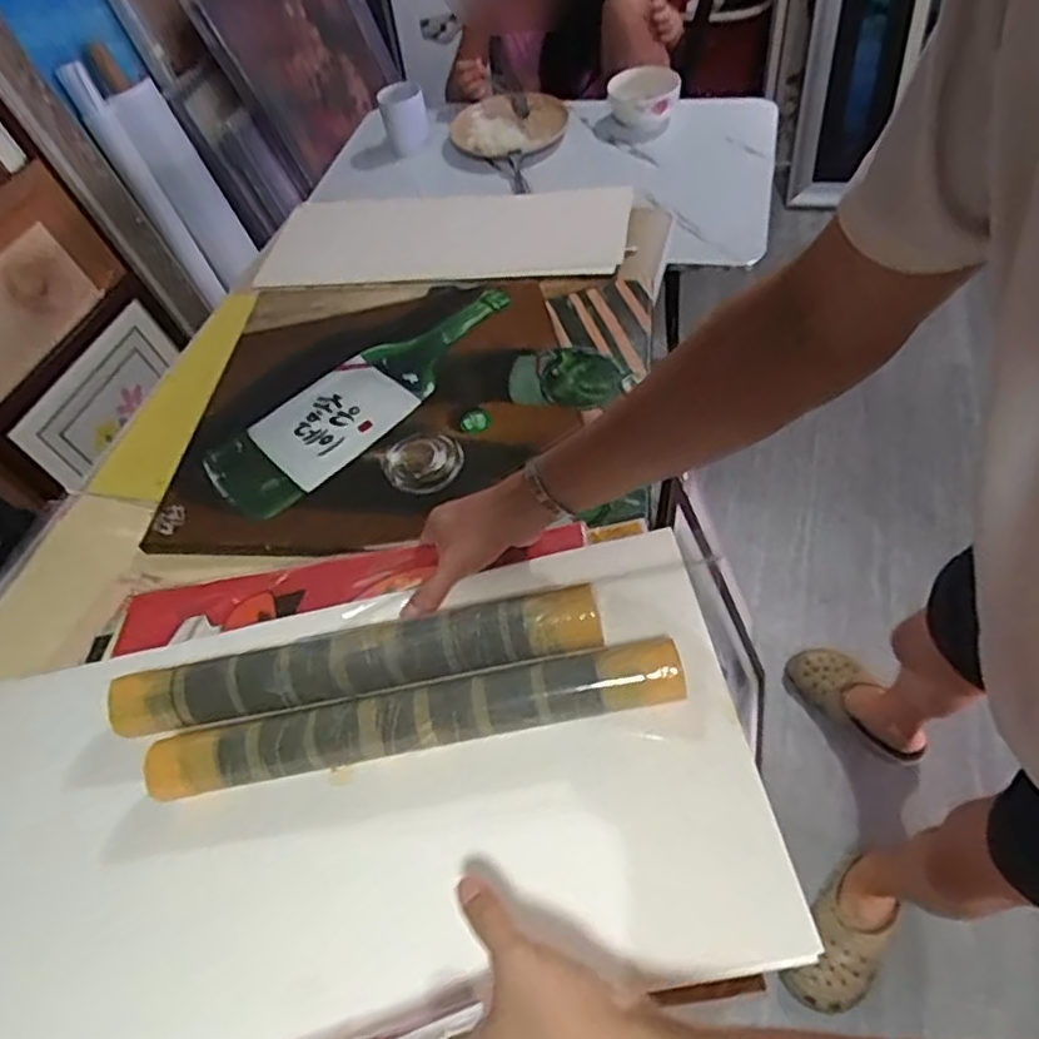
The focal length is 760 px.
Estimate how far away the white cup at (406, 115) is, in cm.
140.4
